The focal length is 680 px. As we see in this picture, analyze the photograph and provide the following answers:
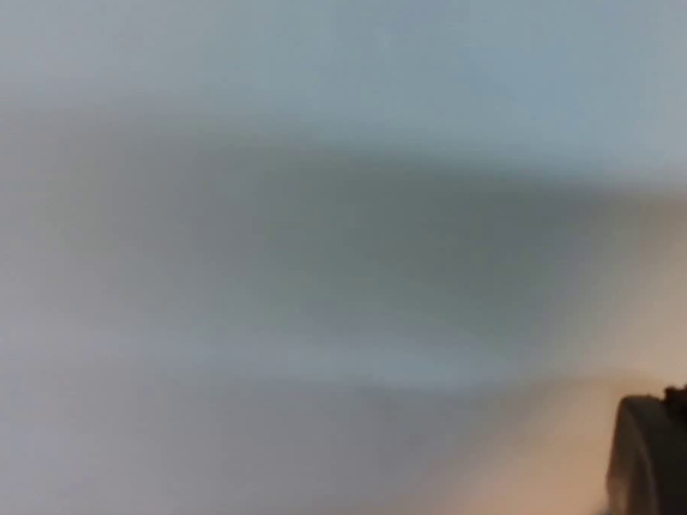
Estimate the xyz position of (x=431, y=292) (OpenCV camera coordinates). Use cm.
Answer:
(1.7, 0.7, 13.4)

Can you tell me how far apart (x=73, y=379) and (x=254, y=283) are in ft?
0.172

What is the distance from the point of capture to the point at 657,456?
8.7cm

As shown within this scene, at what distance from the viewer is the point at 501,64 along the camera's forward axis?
0.118 meters

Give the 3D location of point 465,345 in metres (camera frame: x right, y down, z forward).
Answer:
(0.024, 0.018, 0.136)

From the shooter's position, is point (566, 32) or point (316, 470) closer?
point (566, 32)

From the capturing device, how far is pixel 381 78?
124 millimetres

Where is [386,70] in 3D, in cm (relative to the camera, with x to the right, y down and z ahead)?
(0.8, -3.3, 12.3)

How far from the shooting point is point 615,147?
117 millimetres

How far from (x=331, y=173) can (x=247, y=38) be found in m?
0.028

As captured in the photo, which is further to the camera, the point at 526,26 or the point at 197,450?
the point at 197,450

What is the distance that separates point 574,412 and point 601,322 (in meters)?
0.021

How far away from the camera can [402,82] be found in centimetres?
12.3

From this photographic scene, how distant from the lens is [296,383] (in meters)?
0.150

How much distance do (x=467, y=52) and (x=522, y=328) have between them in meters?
0.053

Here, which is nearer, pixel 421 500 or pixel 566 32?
pixel 566 32

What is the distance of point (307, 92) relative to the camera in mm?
128

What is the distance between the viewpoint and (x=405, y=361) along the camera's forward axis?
0.461 ft

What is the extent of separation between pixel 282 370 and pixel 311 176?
0.044 meters

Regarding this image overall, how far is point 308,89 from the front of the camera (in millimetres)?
128

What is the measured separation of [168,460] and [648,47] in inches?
5.32
